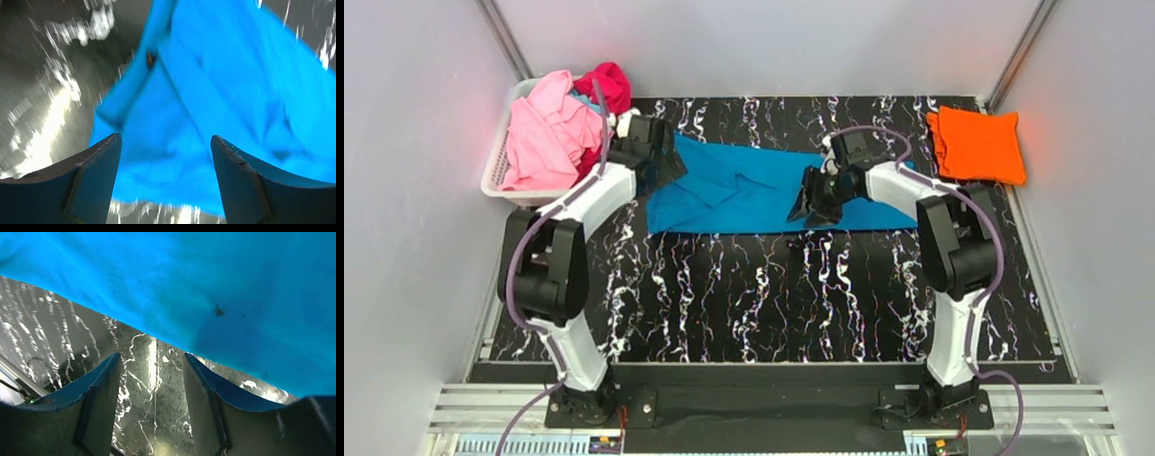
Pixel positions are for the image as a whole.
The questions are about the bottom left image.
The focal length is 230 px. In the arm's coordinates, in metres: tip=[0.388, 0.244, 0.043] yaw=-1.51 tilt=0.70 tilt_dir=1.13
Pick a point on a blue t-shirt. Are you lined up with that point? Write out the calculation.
Blue t-shirt: at (169, 256)
Going straight down, the gripper lands at: (177, 334)
Error right in the picture ≈ -0.006 m
Error up in the picture ≈ 0.059 m
Picture right, in the arm's axes = (cos(yaw), sin(yaw)) = (cos(-1.51), sin(-1.51)) = (0.061, -0.998)
Picture up, in the arm's axes = (-sin(yaw), cos(yaw)) = (0.998, 0.061)
Move = error right * picture right + error up * picture up = -0.006 * (0.061, -0.998) + 0.059 * (0.998, 0.061) = (0.059, 0.010) m
Goal = tip + move = (0.388, 0.244) + (0.059, 0.010) = (0.447, 0.254) m
Distance to move = sqrt(0.059^2 + 0.010^2) = 0.060 m
Lined up (within 0.02 m)? 0.060 >= 0.02, so no
